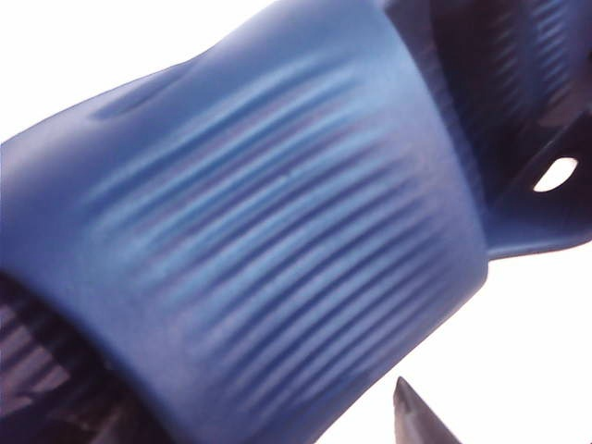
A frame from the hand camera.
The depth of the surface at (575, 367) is 0.313 metres.
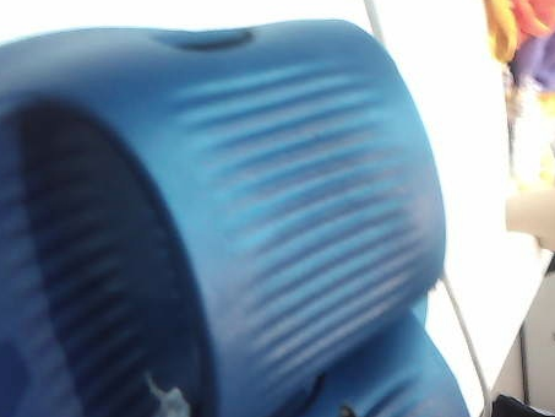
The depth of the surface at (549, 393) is 4.650 metres.
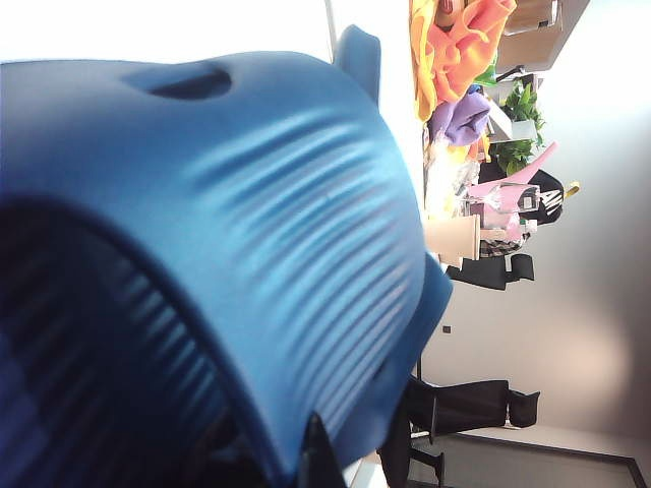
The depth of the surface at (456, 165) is 0.965 metres.
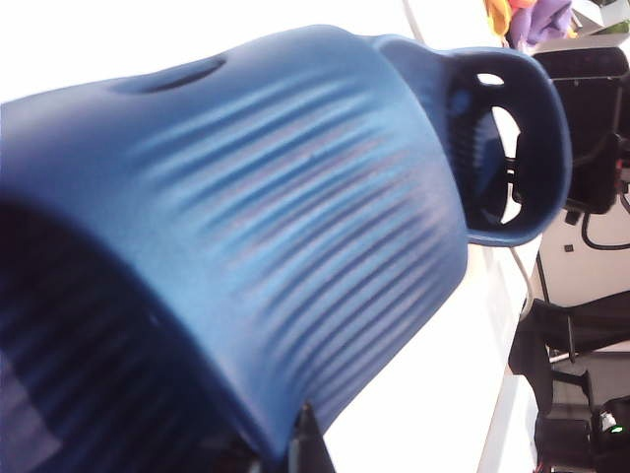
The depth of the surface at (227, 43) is 0.185 metres.
